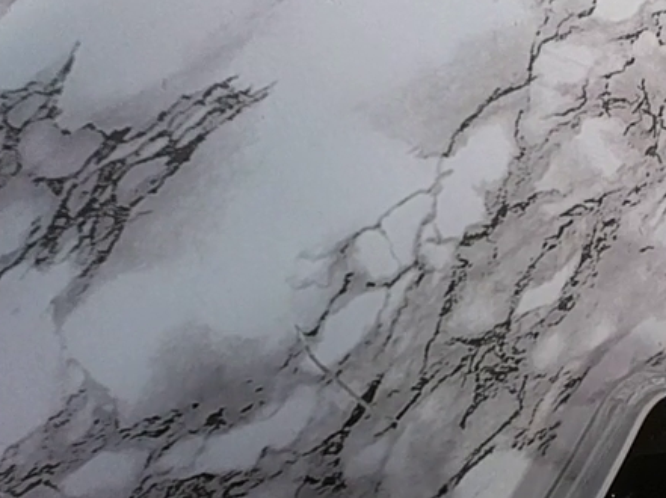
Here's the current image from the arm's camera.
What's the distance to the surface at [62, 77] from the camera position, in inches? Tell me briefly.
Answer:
The range from the camera to the surface at [62, 77] is 4.8in.
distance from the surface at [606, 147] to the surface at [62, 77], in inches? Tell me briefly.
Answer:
A straight line from the surface at [606, 147] to the surface at [62, 77] would be 5.8in long.
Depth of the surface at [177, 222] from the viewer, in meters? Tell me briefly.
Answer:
Along the camera's viewing axis, the surface at [177, 222] is 0.115m out.
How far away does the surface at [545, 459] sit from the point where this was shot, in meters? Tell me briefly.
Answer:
From where the picture was taken, the surface at [545, 459] is about 0.105m away.
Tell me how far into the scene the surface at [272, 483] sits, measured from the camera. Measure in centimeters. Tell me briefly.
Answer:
In this image, the depth of the surface at [272, 483] is roughly 10.3cm.
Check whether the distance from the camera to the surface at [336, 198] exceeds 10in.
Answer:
No
